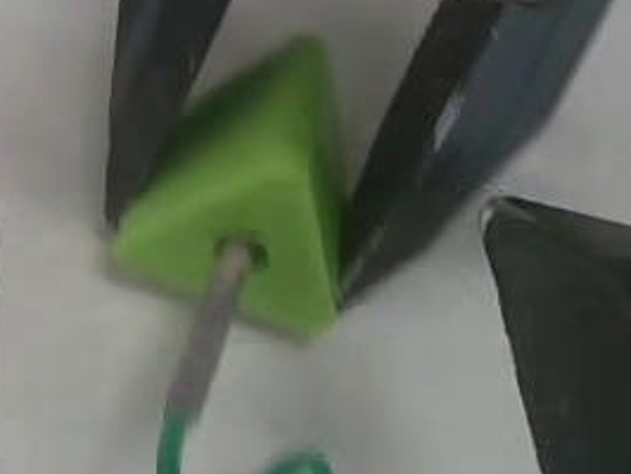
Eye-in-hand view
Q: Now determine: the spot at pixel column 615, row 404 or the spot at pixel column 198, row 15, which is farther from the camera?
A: The spot at pixel column 198, row 15
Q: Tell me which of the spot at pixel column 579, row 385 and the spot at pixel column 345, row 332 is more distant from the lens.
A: The spot at pixel column 345, row 332
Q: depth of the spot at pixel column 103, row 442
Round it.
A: 12 centimeters
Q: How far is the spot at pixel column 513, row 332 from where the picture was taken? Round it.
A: 10 centimeters
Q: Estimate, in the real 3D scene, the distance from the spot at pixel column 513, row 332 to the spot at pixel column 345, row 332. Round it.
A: 4 centimeters
